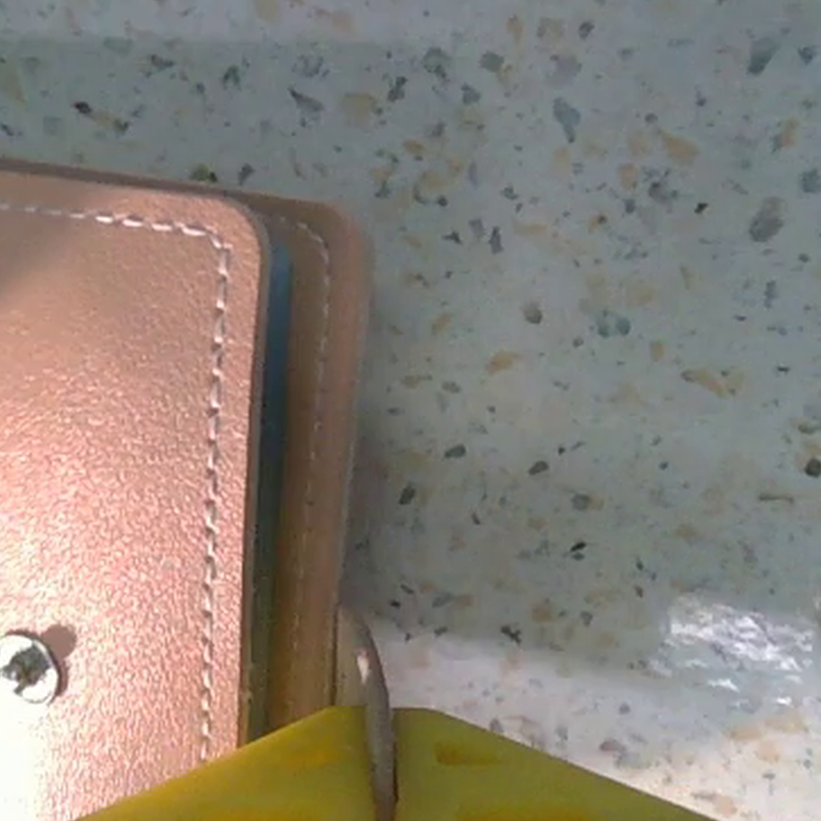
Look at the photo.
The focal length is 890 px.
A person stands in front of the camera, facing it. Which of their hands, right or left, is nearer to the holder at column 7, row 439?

Right.

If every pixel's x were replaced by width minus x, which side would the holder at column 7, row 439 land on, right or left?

Right.

